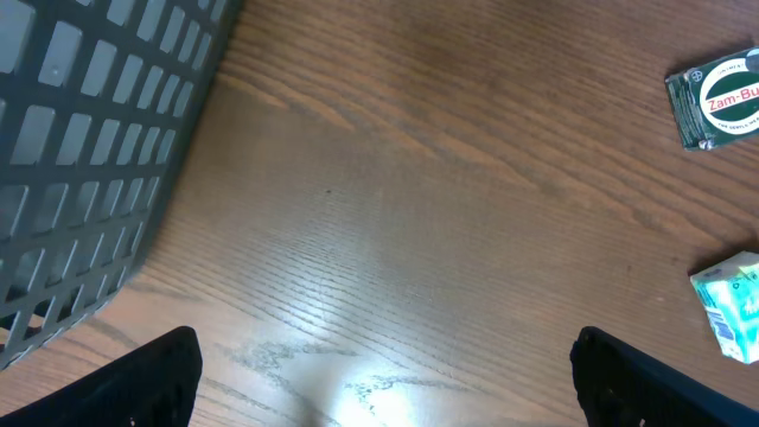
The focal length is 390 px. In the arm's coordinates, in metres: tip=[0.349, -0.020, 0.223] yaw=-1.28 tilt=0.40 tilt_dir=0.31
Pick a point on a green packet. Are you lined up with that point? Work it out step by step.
Green packet: pixel (713, 90)
Where the gripper would land: (384, 238)
Offset right in the picture ≈ 0.245 m
Offset up in the picture ≈ 0.119 m
Picture right, in the arm's axes = (cos(yaw), sin(yaw)) = (cos(-1.28), sin(-1.28)) = (0.287, -0.958)
Picture up, in the arm's axes = (-sin(yaw), cos(yaw)) = (0.958, 0.287)
Move = offset right × picture right + offset up × picture up = 0.245 × (0.287, -0.958) + 0.119 × (0.958, 0.287) = (0.184, -0.201) m
New position = tip + move = (0.349, -0.020) + (0.184, -0.201) = (0.533, -0.221) m
Distance to move = √(0.184² + (-0.201)²) = 0.273 m
Lined up (within 0.02 m)? 0.273 ≥ 0.02, so no
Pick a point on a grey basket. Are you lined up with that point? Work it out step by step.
Grey basket: pixel (109, 63)
Where the gripper would land: (384, 238)
Offset right in the picture ≈ -0.131 m
Offset up in the picture ≈ 0.100 m
Picture right, in the arm's axes = (cos(yaw), sin(yaw)) = (cos(-1.28), sin(-1.28)) = (0.287, -0.958)
Picture up, in the arm's axes = (-sin(yaw), cos(yaw)) = (0.958, 0.287)
Move = offset right × picture right + offset up × picture up = -0.131 × (0.287, -0.958) + 0.100 × (0.958, 0.287) = (0.058, 0.154) m
New position = tip + move = (0.349, -0.020) + (0.058, 0.154) = (0.407, 0.134) m
Distance to move = √(0.058² + 0.154²) = 0.165 m
Lined up (within 0.02 m)? 0.165 ≥ 0.02, so no
